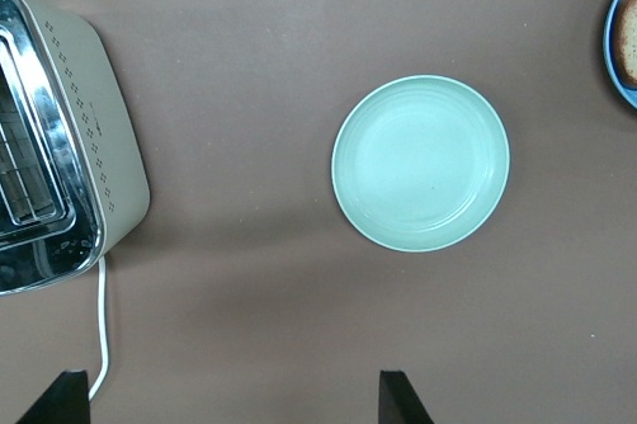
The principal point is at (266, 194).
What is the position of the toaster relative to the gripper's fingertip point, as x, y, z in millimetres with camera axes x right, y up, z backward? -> (-179, 157, -213)
